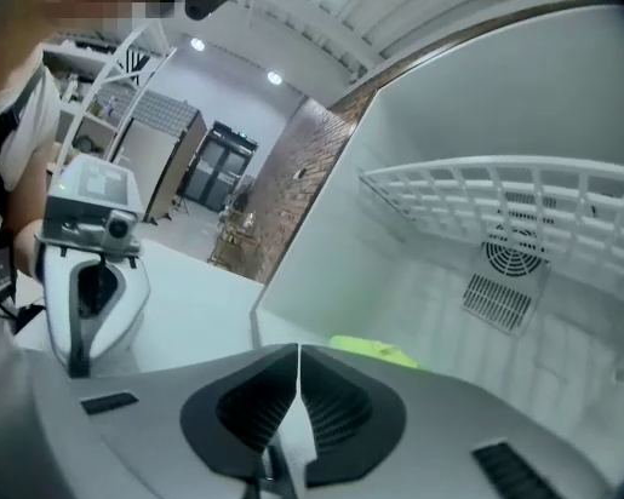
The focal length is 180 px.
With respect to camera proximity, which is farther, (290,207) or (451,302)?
(290,207)

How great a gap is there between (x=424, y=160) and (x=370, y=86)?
1.535 meters

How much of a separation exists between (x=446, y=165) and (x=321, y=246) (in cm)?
18.2

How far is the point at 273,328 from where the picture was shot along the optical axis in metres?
0.230

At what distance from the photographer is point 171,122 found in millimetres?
1683

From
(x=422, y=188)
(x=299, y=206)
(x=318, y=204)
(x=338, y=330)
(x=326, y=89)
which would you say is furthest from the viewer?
(x=326, y=89)

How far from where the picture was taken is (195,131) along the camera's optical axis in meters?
2.091

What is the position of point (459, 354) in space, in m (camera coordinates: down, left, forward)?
(0.138, -0.197, 0.186)

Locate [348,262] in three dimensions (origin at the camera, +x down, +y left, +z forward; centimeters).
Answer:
(2.0, -5.7, 28.5)

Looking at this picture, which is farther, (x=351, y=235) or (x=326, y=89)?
(x=326, y=89)

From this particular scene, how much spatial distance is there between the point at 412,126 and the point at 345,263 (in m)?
0.256

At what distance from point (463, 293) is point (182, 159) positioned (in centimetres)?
328.4

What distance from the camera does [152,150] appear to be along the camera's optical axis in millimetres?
1720

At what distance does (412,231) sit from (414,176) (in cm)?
15.1

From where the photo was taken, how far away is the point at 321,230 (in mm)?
260

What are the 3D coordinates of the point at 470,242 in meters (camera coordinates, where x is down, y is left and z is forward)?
(-0.010, -0.241, 0.230)

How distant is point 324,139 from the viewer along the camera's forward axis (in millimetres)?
1561

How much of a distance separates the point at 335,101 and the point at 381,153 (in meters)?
2.248

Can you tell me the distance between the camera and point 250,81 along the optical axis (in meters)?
3.195

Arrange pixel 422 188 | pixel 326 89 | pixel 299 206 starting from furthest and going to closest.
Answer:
pixel 326 89, pixel 299 206, pixel 422 188

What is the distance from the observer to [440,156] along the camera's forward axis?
26.6cm

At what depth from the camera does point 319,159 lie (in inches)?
57.28

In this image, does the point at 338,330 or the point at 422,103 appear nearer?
the point at 422,103
